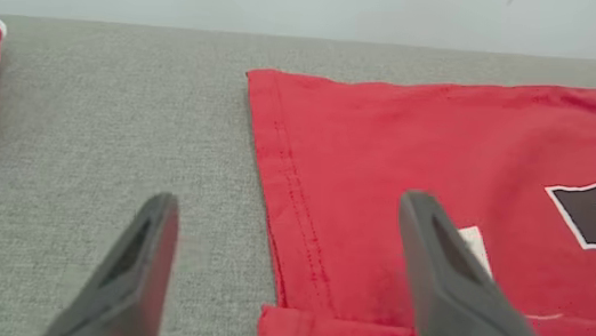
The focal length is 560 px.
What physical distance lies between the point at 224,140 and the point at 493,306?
0.688 feet

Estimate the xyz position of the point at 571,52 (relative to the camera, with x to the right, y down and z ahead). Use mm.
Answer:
(292, -124, 603)

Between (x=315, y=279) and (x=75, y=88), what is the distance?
0.185 metres

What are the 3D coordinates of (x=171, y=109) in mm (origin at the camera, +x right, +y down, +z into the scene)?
(-68, -31, 294)

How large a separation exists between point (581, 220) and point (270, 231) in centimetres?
13.8

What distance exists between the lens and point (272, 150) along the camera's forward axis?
26.1cm

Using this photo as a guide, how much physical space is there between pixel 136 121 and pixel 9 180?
0.068 m

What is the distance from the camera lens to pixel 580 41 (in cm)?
59.5

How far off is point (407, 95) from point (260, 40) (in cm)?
12.5

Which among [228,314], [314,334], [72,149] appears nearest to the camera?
[314,334]

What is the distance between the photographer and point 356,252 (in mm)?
218

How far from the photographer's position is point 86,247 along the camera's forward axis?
0.695 ft

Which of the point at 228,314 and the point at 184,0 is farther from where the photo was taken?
the point at 184,0

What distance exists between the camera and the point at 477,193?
24.7cm

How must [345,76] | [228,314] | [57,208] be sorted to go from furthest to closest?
[345,76], [57,208], [228,314]

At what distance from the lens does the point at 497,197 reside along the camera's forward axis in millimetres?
250

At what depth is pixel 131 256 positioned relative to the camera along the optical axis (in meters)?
0.090

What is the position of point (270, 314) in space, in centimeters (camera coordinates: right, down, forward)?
(-0.9, 4.4, 17.0)

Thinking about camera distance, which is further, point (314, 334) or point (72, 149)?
point (72, 149)

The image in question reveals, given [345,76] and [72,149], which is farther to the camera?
[345,76]

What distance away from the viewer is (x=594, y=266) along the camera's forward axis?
0.227 metres

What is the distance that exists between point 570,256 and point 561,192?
0.043 metres

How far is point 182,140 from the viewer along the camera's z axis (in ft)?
0.891
